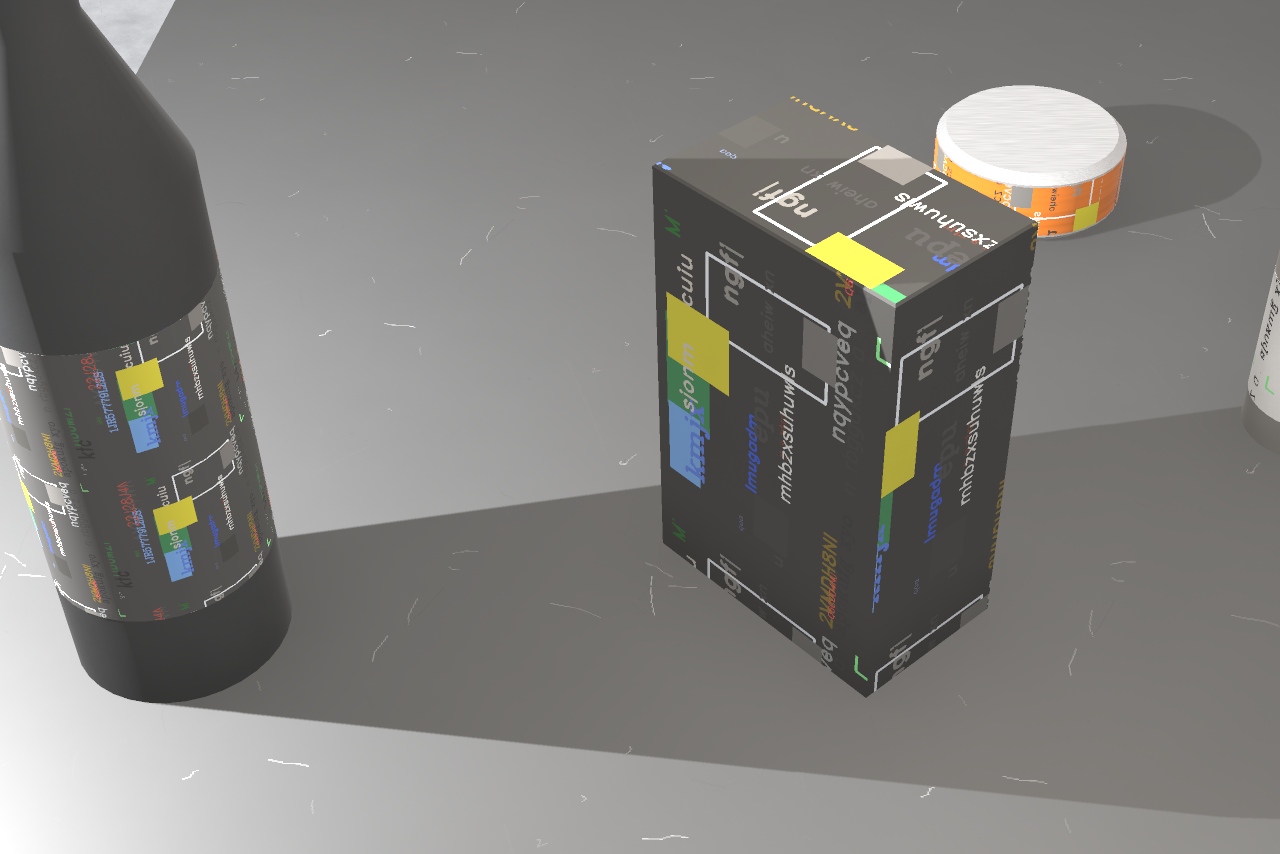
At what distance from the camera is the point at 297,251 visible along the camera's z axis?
32.74 inches

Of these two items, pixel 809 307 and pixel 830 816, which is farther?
pixel 830 816

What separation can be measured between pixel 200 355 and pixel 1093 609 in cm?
31.9

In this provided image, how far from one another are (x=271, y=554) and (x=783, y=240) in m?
0.213

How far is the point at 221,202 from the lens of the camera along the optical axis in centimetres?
86.5

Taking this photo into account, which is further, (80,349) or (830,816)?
(830,816)

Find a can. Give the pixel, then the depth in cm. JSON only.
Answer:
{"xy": [1036, 154], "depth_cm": 81.1}

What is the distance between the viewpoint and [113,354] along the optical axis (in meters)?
0.531

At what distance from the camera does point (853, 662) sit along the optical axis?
61.2 cm

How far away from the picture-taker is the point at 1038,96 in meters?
0.850

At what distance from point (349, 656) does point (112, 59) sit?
0.228 metres

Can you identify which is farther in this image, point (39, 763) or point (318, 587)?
point (318, 587)

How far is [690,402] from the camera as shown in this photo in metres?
0.618

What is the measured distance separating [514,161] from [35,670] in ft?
1.180

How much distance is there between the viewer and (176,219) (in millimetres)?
525

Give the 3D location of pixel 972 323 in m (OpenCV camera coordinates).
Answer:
(0.099, -0.031, 0.544)

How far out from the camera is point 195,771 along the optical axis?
1.972 feet

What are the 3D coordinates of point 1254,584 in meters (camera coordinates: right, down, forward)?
(0.219, 0.056, 0.653)
